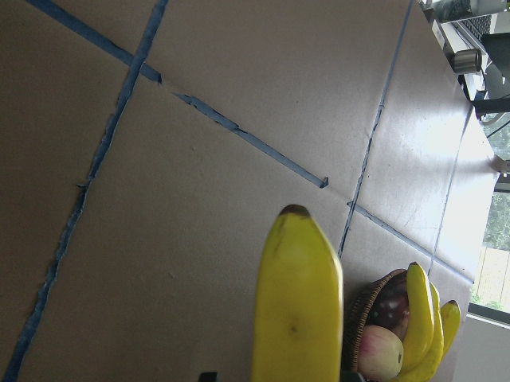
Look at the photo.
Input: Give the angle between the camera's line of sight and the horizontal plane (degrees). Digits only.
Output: 45
